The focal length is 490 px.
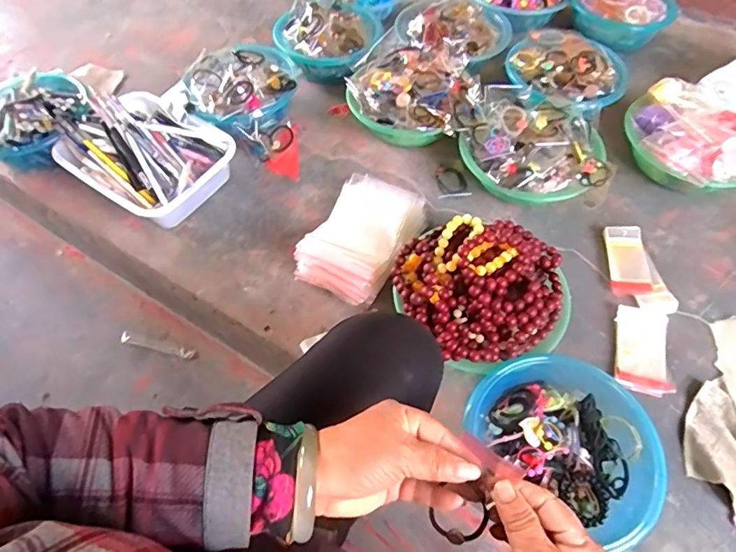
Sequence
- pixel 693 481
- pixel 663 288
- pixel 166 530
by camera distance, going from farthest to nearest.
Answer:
pixel 663 288 > pixel 693 481 > pixel 166 530

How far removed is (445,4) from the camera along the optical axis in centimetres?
107.3

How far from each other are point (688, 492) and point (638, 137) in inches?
22.19

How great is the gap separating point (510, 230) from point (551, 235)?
179mm

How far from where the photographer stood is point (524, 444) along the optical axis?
24.23 inches

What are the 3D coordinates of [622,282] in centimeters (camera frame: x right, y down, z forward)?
(39.3, 1.0, 76.2)

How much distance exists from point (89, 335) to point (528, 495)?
86.8 centimetres

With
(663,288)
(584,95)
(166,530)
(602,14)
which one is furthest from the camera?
(602,14)

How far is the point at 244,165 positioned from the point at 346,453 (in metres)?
0.708

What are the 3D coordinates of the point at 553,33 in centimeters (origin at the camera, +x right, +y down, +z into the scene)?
(37.3, -48.7, 99.3)

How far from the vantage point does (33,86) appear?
3.078ft

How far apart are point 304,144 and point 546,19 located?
620mm

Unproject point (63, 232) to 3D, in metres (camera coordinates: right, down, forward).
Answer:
(-0.600, -0.086, 0.971)

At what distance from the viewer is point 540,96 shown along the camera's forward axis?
35.07 inches

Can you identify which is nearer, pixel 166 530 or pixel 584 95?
pixel 166 530

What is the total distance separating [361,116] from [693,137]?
22.10 inches

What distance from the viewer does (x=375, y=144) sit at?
3.097 feet

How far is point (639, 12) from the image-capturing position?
1061 mm

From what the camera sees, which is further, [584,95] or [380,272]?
[584,95]

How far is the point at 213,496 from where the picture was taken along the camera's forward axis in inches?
12.18

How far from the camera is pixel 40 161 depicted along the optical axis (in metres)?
0.919

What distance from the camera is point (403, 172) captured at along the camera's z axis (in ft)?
2.991

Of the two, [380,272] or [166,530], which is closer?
[166,530]
